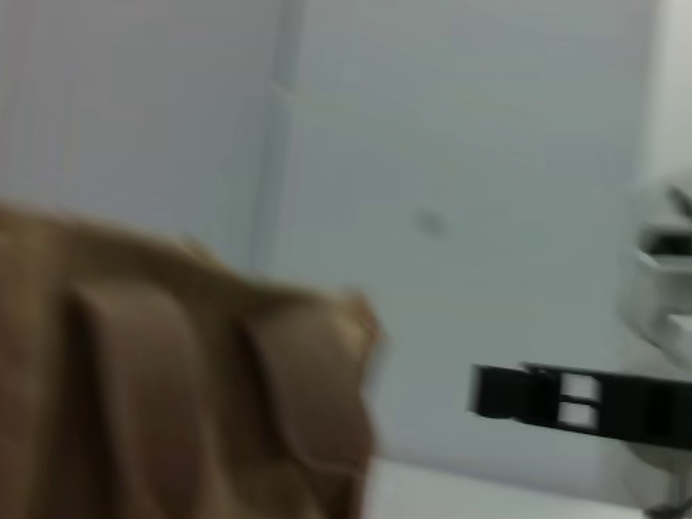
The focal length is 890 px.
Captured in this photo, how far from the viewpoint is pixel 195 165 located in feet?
2.894

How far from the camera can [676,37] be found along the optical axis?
1.861 m

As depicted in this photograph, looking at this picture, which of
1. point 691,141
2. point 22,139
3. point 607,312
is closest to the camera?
point 22,139

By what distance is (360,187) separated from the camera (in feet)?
3.174

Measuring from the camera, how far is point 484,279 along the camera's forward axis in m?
0.900

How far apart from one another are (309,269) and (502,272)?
8.53 inches

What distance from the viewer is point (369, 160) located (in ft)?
3.173

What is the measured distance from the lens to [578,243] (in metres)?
0.862

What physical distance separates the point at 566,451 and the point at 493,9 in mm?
455

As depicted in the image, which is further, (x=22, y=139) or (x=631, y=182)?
(x=631, y=182)

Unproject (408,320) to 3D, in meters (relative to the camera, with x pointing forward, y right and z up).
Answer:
(0.929, 0.066, -0.064)

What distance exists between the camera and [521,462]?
0.870 metres

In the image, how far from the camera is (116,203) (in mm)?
775

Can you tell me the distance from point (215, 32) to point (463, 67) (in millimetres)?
258

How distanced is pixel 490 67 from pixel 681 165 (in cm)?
106.3

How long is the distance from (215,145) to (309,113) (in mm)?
139

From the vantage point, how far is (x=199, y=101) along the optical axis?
2.878ft

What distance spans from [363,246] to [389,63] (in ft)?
0.667

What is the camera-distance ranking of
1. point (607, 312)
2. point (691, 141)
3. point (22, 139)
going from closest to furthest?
1. point (22, 139)
2. point (607, 312)
3. point (691, 141)

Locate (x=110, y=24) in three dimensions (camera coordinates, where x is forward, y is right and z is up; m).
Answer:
(0.746, -0.196, 0.197)

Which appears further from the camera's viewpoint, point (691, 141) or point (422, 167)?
point (691, 141)

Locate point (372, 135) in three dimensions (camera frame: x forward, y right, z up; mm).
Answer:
(969, 29, 136)
